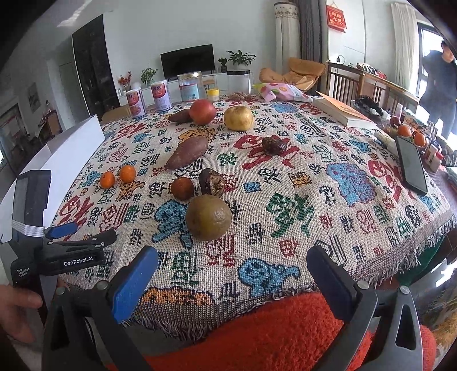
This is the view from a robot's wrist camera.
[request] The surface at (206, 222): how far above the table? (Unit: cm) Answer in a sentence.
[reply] Its height is 3.6 cm.
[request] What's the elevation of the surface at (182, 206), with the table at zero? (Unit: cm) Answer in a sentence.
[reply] It's 0.0 cm up.
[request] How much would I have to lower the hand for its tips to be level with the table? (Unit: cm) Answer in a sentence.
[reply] The tips are 5.2 cm up.
